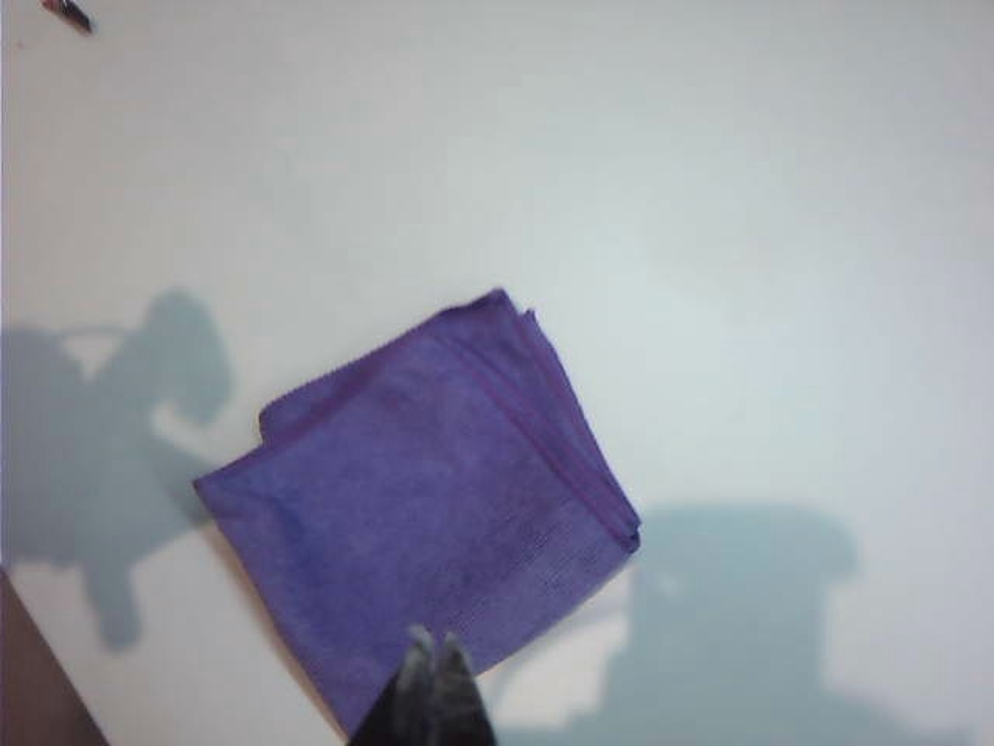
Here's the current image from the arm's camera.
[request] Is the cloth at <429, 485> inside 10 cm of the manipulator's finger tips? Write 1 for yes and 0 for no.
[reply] 0
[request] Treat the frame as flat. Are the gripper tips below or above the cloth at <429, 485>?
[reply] below
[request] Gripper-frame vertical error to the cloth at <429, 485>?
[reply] down by 13.5 cm
